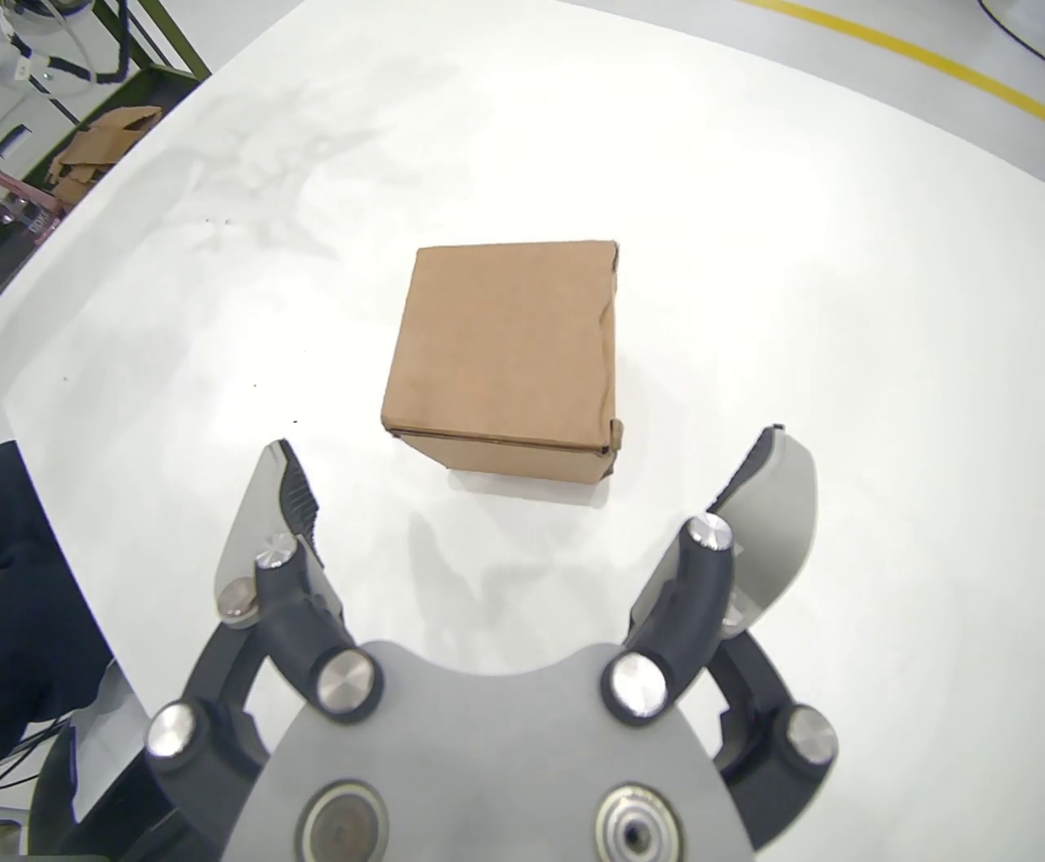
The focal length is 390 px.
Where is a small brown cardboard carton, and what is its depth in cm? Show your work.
Location: (508, 360)
Endpoints: (391, 367), (615, 361)
Apparent size = sqrt((615 - 391)^2 + (367 - 361)^2) = 224 px
Actual size: about 8.4 cm
Distance = focal length * actual size / apparent size = 390 * 8.4 / 224 = 14.6 cm
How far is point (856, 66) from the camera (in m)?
1.04
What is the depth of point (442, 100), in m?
0.31
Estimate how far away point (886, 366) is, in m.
0.19
